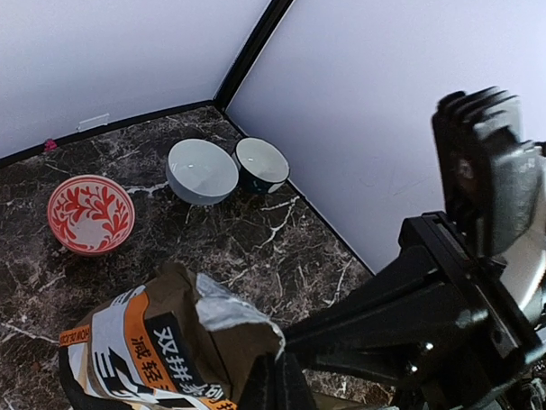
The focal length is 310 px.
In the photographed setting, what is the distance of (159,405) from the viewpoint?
0.464ft

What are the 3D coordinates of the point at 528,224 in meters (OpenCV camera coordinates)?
(0.088, 0.007, 0.082)

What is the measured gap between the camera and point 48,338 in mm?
268

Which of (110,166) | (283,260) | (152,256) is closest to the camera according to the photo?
(152,256)

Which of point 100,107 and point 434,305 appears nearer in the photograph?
point 434,305

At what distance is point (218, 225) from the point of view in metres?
0.505

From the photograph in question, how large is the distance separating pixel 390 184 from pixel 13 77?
69.3 cm

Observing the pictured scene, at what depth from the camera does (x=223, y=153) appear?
0.516 metres

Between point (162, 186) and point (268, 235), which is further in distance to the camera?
point (268, 235)

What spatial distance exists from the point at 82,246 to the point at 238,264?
237 millimetres

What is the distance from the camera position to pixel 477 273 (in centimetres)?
11.9

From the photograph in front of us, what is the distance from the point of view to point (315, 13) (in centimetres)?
55.9

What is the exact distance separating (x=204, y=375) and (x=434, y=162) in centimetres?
57.6

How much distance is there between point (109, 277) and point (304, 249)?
13.81 inches

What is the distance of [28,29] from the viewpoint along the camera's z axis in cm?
26.0

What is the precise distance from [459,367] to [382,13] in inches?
23.29

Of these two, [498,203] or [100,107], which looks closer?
[498,203]

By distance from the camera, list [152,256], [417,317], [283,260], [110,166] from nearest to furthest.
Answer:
[417,317] < [152,256] < [110,166] < [283,260]

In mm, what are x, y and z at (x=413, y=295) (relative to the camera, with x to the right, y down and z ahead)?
(59, 38, 118)

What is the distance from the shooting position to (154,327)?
126 mm

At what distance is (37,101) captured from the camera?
35.5cm

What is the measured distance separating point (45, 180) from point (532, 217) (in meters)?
0.519

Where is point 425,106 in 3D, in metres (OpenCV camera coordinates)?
(0.290, -0.185, 0.517)
